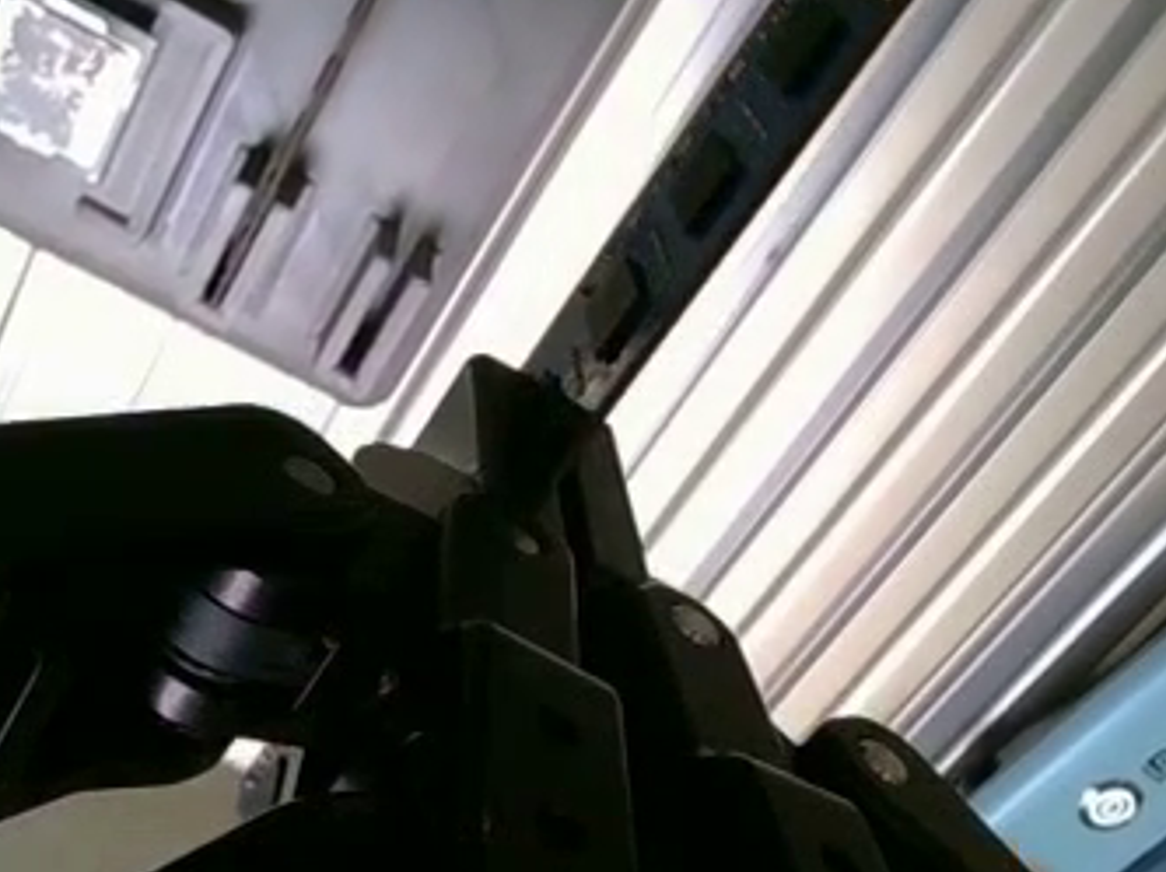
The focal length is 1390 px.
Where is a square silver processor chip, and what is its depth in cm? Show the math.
Location: (57, 68)
Endpoints: (18, 146), (87, 1)
Size in the image = sqrt((87 - 18)^2 + (146 - 1)^2) = 161 px
Actual size: about 3.6 cm
Distance from the camera = focal length * actual size / size in the image = 1390 * 3.6 / 161 = 31.1 cm
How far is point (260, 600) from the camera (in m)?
0.101
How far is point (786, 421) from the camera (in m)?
0.365
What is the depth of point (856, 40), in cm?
12.6
